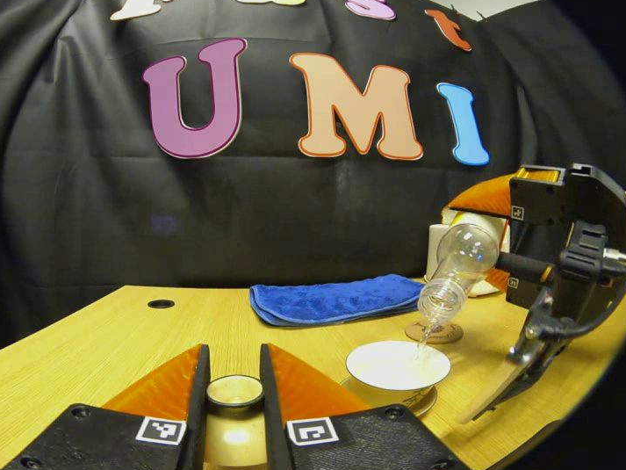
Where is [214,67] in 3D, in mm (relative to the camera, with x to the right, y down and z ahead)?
(-218, -488, 566)

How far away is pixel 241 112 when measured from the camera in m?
0.598

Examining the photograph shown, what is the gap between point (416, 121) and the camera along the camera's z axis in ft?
2.302

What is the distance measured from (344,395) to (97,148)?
2.506 feet

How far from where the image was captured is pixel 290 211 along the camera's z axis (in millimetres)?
656

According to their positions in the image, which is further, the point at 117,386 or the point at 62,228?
the point at 62,228

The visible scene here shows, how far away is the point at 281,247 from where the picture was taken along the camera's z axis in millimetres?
662

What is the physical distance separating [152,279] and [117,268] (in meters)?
0.100

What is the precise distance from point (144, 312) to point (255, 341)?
237 mm

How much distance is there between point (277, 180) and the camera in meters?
0.643

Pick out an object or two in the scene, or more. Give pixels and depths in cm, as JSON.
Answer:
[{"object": "lid", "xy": [234, 392], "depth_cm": 9.7}]

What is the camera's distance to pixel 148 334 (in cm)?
34.4

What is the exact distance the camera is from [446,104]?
0.721 metres

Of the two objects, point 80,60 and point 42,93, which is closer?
point 42,93

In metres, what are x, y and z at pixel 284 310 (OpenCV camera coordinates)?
(-0.041, 0.139, 0.442)

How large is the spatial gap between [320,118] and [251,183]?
0.252 metres

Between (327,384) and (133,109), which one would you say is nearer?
(327,384)

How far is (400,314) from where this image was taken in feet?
1.564
